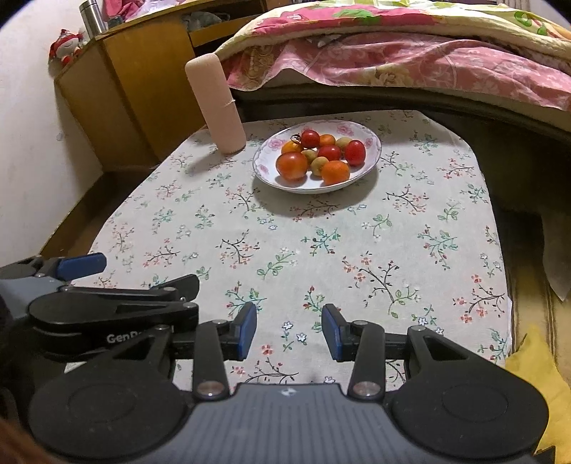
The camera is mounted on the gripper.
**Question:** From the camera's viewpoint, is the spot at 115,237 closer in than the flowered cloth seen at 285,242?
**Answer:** no

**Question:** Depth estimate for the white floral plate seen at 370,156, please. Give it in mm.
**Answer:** Around 337 millimetres.

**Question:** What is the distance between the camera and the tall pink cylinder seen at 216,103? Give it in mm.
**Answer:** Around 379 millimetres.

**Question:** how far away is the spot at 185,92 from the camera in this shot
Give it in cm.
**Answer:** Depth: 79.4 centimetres.

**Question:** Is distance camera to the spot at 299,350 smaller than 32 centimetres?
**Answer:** yes

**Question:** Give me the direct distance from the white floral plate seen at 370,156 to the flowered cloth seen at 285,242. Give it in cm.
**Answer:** 16.8 centimetres or so.

